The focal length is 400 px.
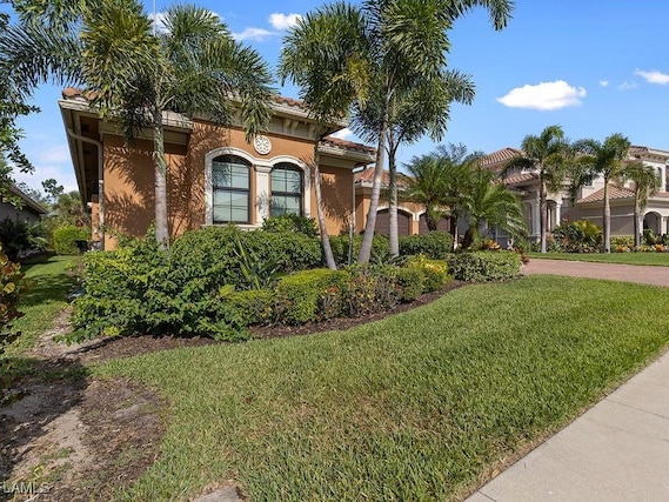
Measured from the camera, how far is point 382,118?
9707mm

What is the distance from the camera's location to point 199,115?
33.1 feet

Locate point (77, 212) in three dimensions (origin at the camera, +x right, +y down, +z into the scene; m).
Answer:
(-24.93, -3.76, 39.22)

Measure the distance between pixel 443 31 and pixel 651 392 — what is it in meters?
7.25

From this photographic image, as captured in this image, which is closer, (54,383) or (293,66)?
(54,383)

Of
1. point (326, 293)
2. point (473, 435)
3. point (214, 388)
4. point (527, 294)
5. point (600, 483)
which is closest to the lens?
point (600, 483)

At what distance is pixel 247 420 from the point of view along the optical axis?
3.34 meters

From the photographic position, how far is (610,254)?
2060 centimetres

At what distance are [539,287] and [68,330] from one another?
9.59 m

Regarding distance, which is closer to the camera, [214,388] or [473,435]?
[473,435]

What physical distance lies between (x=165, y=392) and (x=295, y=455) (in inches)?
73.6

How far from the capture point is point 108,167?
10.1 m

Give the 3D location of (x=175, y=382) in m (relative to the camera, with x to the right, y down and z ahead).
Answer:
(-1.68, 1.39, 4.26)

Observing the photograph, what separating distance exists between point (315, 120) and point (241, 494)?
28.6 ft

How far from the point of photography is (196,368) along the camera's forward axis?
15.4ft

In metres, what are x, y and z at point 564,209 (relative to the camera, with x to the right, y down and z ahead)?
(17.03, -3.04, 28.95)

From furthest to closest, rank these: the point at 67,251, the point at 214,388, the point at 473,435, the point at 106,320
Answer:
the point at 67,251
the point at 106,320
the point at 214,388
the point at 473,435

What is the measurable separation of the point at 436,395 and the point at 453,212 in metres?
11.9

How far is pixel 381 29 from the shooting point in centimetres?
870

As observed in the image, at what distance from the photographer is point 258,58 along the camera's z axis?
905cm

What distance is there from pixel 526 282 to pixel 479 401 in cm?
750

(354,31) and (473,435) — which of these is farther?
(354,31)

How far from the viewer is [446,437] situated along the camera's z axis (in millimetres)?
2958
